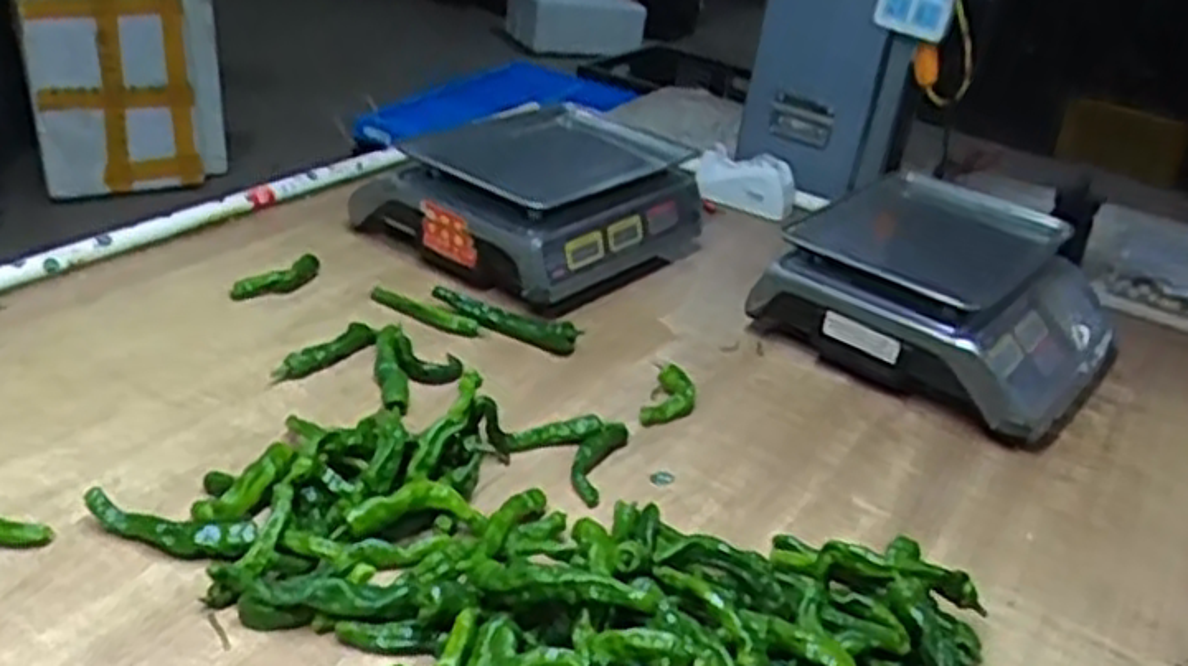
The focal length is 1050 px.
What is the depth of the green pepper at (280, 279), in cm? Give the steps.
Endpoints: (230, 298), (320, 262)
Real size ~ 10.7 cm
Size in the image = sqrt((320 - 230)**2 + (298 - 262)**2) = 97 px
Depth = focal length * real size / size in the image = 1050 * 10.7 / 97 = 115.8 cm
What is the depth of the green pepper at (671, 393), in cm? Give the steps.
Endpoints: (667, 362), (667, 423)
Real size ~ 6.0 cm
Size in the image = 423 - 362 = 61 px
Depth = focal length * real size / size in the image = 1050 * 6.0 / 61 = 103.3 cm
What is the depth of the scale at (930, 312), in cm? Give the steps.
Endpoints: (745, 314), (1109, 316)
Real size ~ 42.5 cm
Size in the image = sqrt((1109 - 745)**2 + (316 - 314)**2) = 364 px
Depth = focal length * real size / size in the image = 1050 * 42.5 / 364 = 122.6 cm
